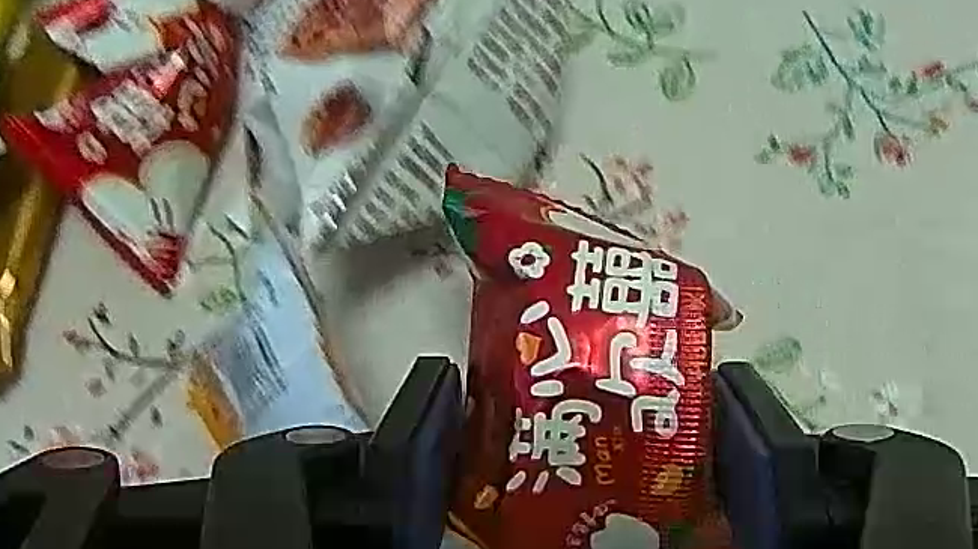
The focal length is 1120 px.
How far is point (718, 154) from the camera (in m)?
0.229
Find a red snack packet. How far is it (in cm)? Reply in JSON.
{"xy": [589, 500], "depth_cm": 12.5}
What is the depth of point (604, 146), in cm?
23.4
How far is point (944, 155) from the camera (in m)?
0.223
